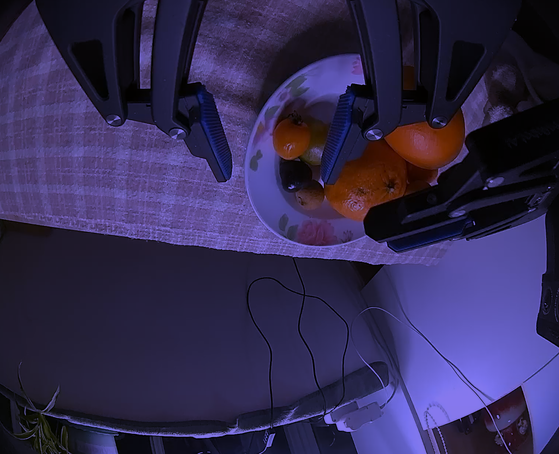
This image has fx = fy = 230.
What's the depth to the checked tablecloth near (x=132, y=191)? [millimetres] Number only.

165

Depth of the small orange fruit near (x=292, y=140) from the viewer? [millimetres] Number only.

134

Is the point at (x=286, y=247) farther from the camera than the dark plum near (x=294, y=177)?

yes

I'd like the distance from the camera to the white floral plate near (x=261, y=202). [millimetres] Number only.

174

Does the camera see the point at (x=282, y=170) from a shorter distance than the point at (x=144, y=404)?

yes

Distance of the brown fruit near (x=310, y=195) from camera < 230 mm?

yes

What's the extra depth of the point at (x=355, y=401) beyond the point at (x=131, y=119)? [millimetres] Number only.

355

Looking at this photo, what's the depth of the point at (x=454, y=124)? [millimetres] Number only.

96

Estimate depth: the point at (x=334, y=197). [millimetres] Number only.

169

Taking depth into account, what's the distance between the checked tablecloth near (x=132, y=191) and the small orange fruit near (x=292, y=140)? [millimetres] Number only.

140

